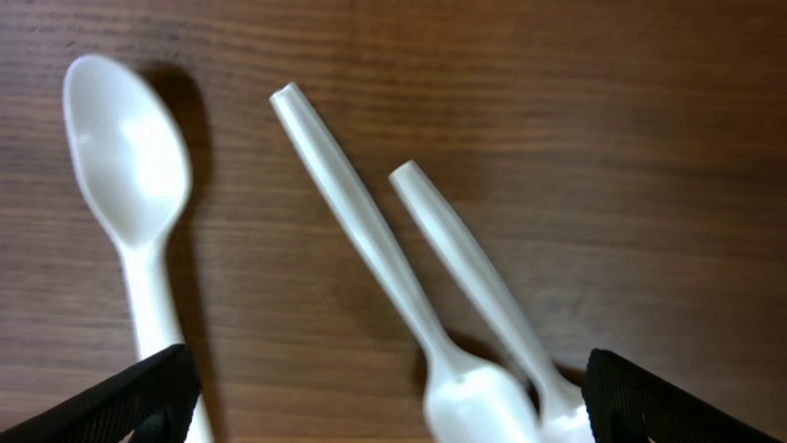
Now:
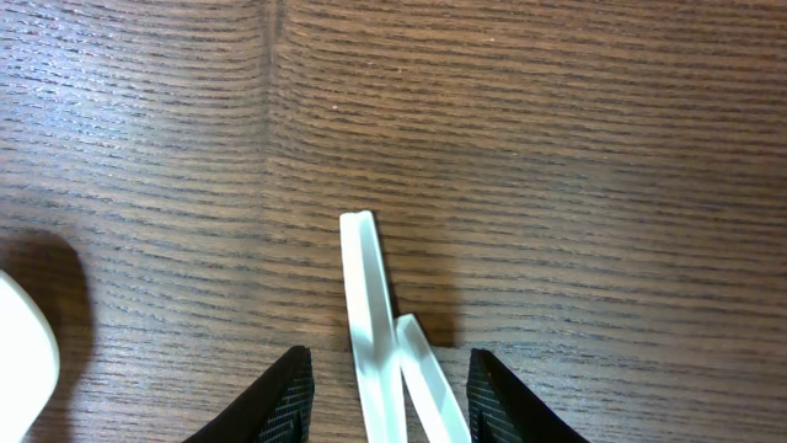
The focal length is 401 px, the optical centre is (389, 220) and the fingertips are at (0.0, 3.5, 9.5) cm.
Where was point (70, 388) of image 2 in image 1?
[195, 208]
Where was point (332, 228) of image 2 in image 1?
[411, 48]
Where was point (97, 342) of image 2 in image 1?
[215, 164]
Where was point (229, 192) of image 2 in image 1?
[325, 18]
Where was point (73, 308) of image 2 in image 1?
[194, 132]
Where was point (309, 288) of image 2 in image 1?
[391, 106]
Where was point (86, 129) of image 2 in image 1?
out of view
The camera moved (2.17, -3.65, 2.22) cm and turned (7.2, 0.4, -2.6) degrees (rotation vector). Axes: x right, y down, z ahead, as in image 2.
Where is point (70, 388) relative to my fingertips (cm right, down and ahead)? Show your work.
In image 1: (195, 208)
Lens distortion: small
Without the rotation = (195, 208) rotated by (-7.2, -0.4, 2.6) degrees = (191, 250)
Disparity in y = 250 - 388 = -138 px
Pixels from centre = 250 - 220 = 30 px
Depth = (focal length · move down - pixels from centre · move ahead) / disparity = (401 · (-3.65) - 30 · 2.22) / (-138) = (-1463.65 - 66.6) / (-138) = -1530.25 / (-138) = 11.1 cm
Right of the camera ≈ -9.0 cm
Down from the camera ≈ 4.7 cm
From the fingertips = (right, down, depth) - fingertips = (-9.0, 4.7, 11.1) - (0.0, 3.5, 9.5) = (-9.0, 1.2, 1.6) cm
Between the fingers? no
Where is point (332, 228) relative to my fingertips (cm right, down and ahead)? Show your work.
In image 1: (411, 48)
Lens distortion: small
Without the rotation = (411, 48) rotated by (-7.2, -0.4, 2.6) degrees = (414, 106)
Disparity in y = 106 - 228 = -122 px
Pixels from centre = 106 - 220 = -114 px
Depth = (focal length · move down - pixels from centre · move ahead) / disparity = (401 · (-3.65) - (-114) · 2.22) / (-122) = (-1463.65 - (-253.08)) / (-122) = -1210.57 / (-122) = 9.9 cm
Right of the camera = (x - centre x) · depth / focal length = (332 - 389) · 9.9 / 401 = -1.4 cm
Down from the camera = (y - centre y) · depth / focal length = (228 - 220) · 9.9 / 401 = 0.2 cm
From the fingertips = (right, down, depth) - fingertips = (-1.4, 0.2, 9.9) - (0.0, 3.5, 9.5) = (-1.4, -3.3, 0.4) cm
Between the fingers? no
